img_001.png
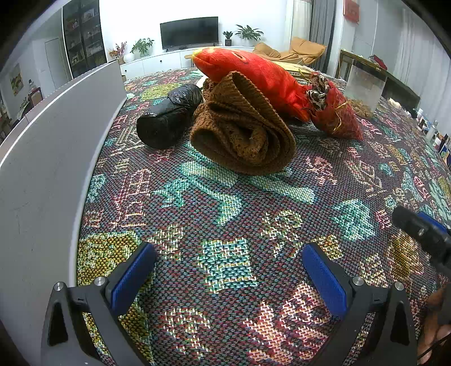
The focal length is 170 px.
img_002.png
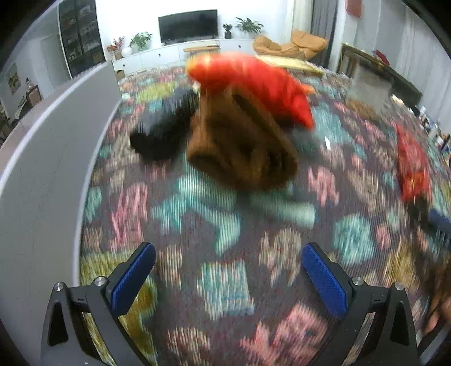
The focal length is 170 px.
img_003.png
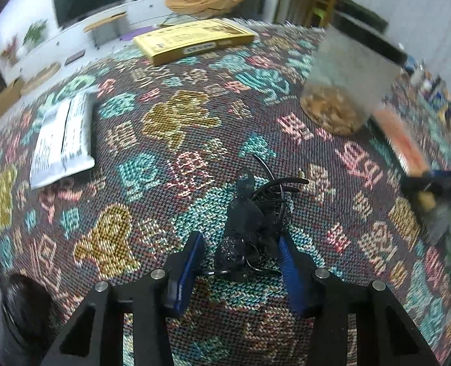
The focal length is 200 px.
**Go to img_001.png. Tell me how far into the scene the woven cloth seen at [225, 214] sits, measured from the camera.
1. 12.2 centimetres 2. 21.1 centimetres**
1

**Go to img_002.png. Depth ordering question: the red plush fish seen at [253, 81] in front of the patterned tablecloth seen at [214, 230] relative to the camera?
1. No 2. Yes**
2

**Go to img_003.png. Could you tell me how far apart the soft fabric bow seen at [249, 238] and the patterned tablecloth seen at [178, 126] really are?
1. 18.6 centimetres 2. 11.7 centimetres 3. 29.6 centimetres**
2

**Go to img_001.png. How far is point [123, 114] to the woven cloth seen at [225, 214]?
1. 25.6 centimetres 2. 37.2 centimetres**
1

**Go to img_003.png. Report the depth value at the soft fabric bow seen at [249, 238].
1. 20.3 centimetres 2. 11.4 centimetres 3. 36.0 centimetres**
2

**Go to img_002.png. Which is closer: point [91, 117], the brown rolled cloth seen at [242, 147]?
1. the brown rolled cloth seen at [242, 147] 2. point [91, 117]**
1

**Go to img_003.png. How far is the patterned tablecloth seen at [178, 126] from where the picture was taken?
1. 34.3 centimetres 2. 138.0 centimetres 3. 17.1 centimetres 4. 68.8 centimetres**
3

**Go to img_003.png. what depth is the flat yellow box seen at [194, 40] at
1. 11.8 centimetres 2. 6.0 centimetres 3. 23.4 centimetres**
3

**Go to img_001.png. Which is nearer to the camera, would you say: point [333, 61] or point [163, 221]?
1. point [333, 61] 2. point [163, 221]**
2

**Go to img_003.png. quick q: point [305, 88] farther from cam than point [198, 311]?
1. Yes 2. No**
1

